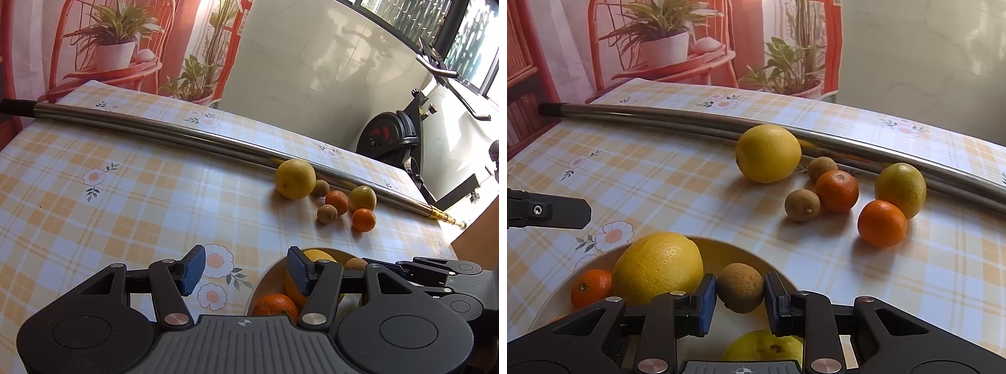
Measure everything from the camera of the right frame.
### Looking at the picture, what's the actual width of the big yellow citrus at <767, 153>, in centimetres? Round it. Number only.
6

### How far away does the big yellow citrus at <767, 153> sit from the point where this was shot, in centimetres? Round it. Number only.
25

